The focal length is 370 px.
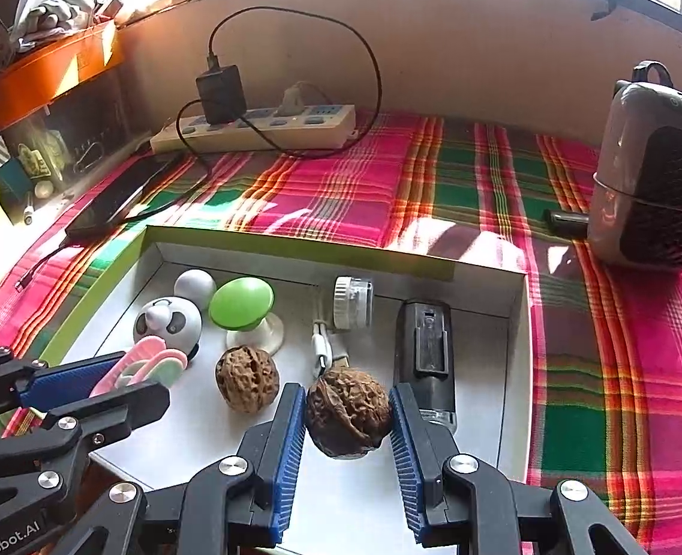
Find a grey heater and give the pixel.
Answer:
[664, 176]

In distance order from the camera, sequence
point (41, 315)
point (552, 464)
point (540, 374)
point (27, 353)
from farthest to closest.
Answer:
point (41, 315), point (27, 353), point (540, 374), point (552, 464)

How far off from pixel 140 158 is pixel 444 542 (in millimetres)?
534

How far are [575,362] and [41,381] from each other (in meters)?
0.257

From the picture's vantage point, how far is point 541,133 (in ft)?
1.257

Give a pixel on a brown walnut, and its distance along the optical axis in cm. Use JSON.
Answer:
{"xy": [347, 420], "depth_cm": 10.1}

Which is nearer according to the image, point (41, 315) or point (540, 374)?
point (540, 374)

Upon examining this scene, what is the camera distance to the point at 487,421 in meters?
0.150

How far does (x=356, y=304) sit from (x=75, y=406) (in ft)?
0.434

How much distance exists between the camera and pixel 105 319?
20.2 centimetres

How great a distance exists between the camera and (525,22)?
0.303 m

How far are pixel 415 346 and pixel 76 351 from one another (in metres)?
0.195

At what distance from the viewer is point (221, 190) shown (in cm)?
32.5

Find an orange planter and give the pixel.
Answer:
[46, 68]

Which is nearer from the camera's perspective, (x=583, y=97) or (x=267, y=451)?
(x=267, y=451)

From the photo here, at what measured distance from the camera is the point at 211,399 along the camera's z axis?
172 millimetres

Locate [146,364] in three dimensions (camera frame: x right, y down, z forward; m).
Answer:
(-0.081, 0.035, 0.135)

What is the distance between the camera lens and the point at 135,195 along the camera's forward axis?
323 mm

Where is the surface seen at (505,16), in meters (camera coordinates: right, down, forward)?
(0.182, -0.296, 0.307)

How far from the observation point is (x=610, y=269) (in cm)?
21.3
